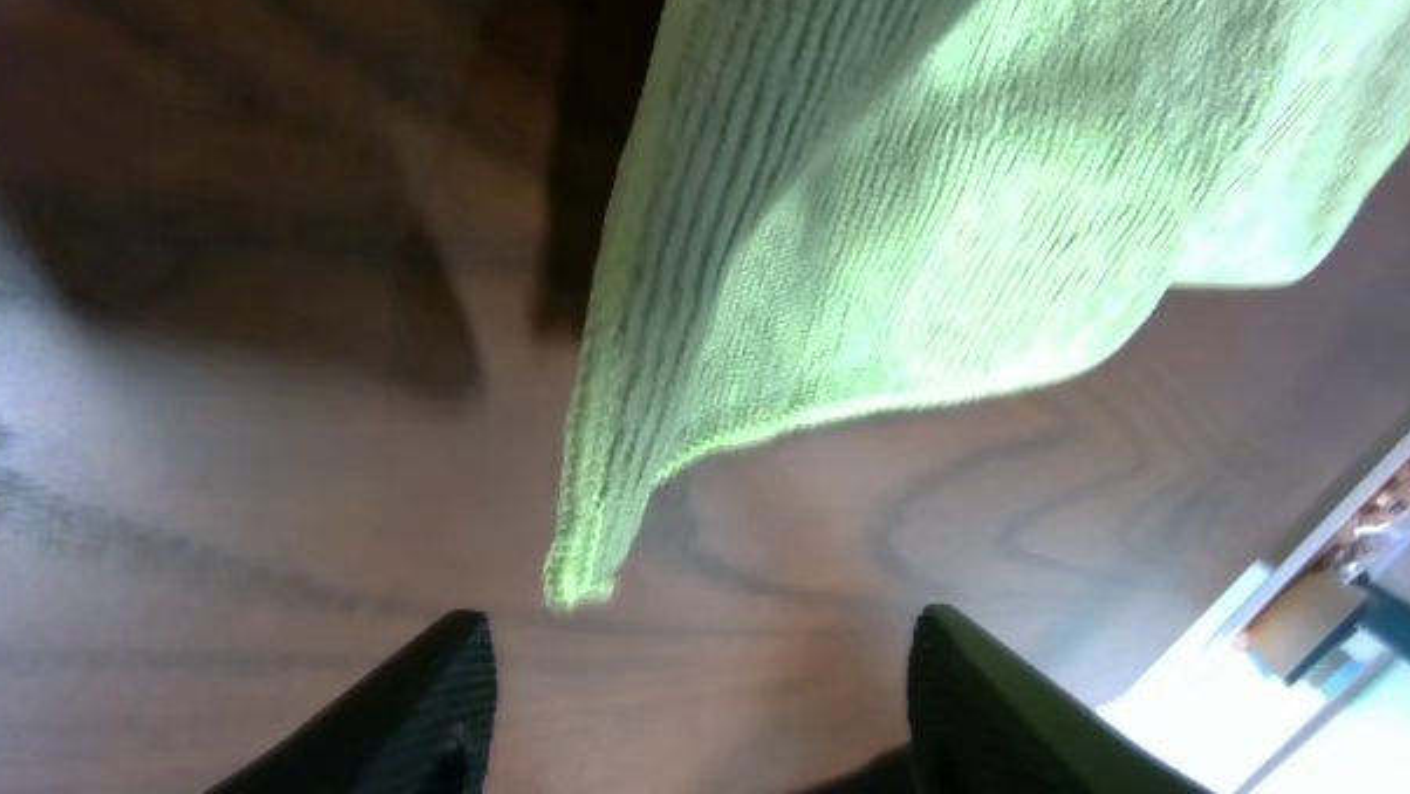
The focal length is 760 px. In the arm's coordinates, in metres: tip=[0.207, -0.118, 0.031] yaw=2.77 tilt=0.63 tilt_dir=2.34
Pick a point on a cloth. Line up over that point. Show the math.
Cloth: at (970, 141)
Where the gripper would land: (529, 426)
Gap right in the image ≈ 0.074 m
Gap up in the image ≈ 0.039 m
Image right, in the arm's axes = (cos(yaw), sin(yaw)) = (cos(2.77), sin(2.77)) = (-0.932, 0.363)
Image up, in the arm's axes = (-sin(yaw), cos(yaw)) = (-0.363, -0.932)
Move = gap right × image right + gap up × image up = 0.074 × (-0.932, 0.363) + 0.039 × (-0.363, -0.932) = (-0.083, -0.009) m
Goal = tip + move = (0.207, -0.118) + (-0.083, -0.009) = (0.124, -0.127) m
Length of the move = √((-0.083)² + (-0.009)²) = 0.083 m
Lined up before the move (within 0.02 m)? 0.083 ≥ 0.02, so no
